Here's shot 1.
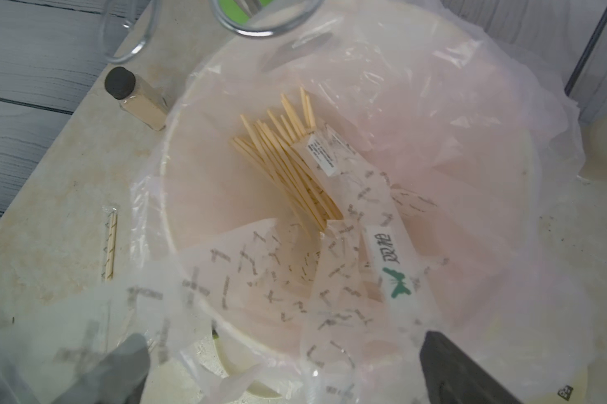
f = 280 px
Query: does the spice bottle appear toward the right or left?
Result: left
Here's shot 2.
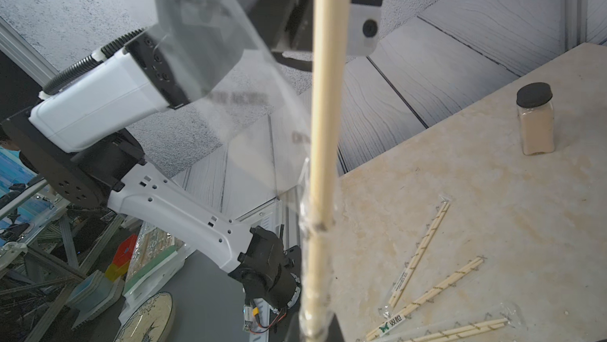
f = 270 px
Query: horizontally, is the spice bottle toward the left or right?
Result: right
